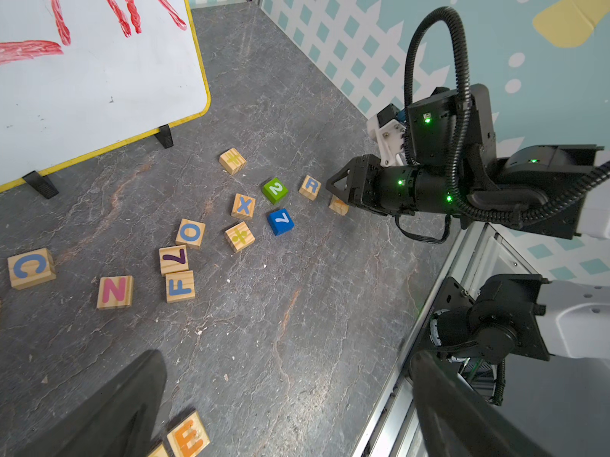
the spot at <502, 291> camera depth: 321 millimeters.
the spot at <196, 65> vs the spot at <555, 111> nearer camera: The spot at <196, 65>.
the spot at <189, 320> depth: 291 millimeters.
viewer distance to the spot at <333, 436>: 307 millimeters.
depth at the spot at <175, 275>: 290 millimeters.
the spot at <25, 311> range from camera: 233 millimeters.
